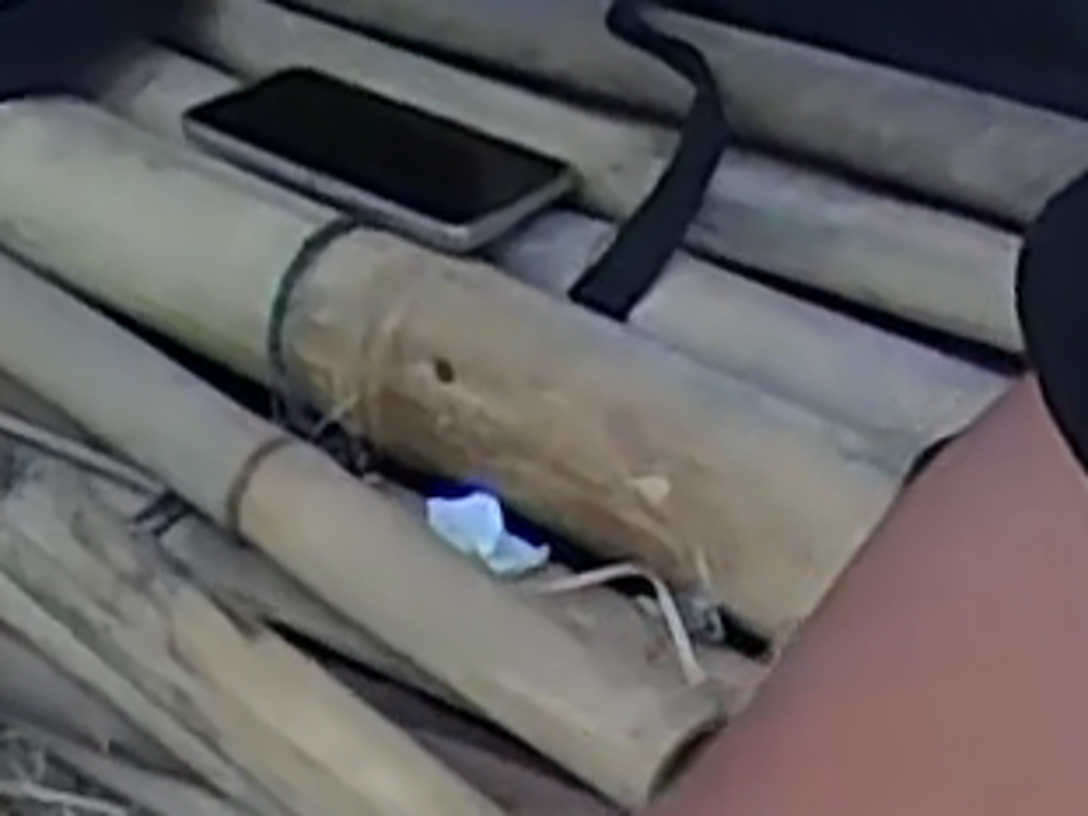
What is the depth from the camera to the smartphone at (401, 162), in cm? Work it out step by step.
Edges: (210, 100), (531, 217)
True size across the view: about 14.4 cm
Apparent size = sqrt((531 - 210)^2 + (217 - 100)^2) = 342 px
Focal length: about 2140 px
Depth = focal length * true size / apparent size = 2140 * 14.4 / 342 = 90.1 cm
